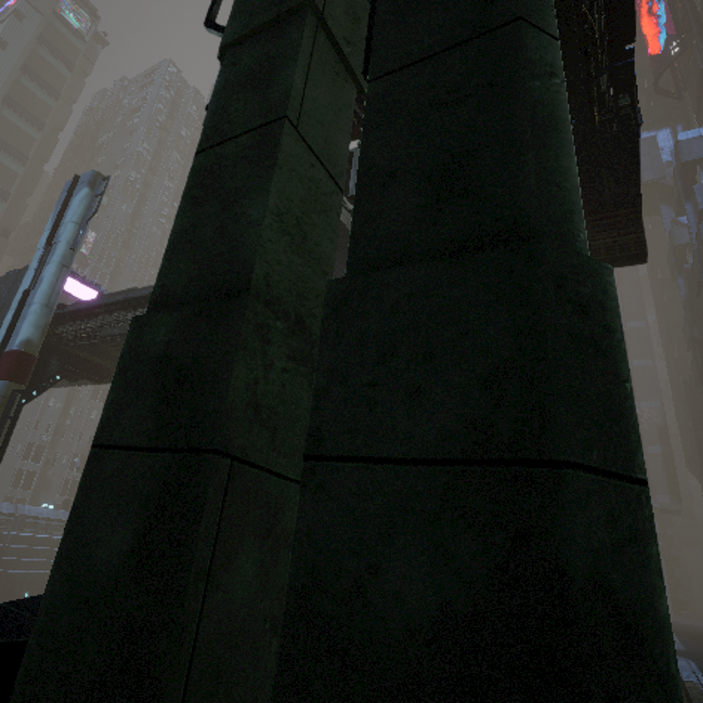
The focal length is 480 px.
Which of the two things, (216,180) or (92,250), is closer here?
(216,180)

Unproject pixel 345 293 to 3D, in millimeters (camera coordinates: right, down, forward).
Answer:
(-27, -214, 1722)

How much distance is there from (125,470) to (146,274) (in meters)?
75.3

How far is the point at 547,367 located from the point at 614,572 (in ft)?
1.57

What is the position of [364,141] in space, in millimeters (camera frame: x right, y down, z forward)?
(55, -932, 2056)

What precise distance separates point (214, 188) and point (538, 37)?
1653 mm

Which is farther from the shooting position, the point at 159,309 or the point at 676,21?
the point at 676,21

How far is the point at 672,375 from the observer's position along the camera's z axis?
70.4 meters

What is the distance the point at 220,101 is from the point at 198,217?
3.09 feet

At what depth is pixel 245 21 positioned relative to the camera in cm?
299

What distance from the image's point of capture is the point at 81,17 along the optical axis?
211 ft

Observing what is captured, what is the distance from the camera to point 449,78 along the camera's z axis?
1.96 metres

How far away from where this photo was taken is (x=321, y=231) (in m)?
2.66

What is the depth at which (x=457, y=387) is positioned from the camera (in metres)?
1.41

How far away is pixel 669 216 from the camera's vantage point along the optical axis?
2033 inches

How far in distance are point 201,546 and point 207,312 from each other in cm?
93

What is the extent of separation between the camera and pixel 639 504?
4.21 feet

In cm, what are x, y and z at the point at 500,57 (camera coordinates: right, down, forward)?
(59, -118, 187)

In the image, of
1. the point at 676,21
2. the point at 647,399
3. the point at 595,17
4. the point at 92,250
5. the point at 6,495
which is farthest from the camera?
the point at 647,399

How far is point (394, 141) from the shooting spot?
197 cm

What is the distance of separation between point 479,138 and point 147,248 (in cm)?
7703

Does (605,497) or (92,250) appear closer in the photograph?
(605,497)

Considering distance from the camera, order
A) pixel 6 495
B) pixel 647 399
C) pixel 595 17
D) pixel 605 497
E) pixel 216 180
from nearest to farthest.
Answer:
1. pixel 605 497
2. pixel 216 180
3. pixel 595 17
4. pixel 6 495
5. pixel 647 399
